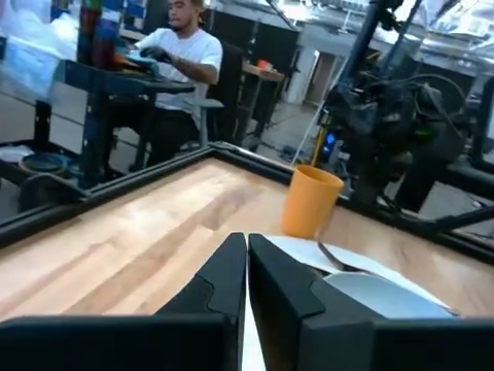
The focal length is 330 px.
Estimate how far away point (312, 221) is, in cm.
50.9
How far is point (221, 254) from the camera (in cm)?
8.8
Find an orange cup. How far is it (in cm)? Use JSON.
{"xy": [314, 189], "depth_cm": 49.3}
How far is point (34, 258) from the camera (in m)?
0.30
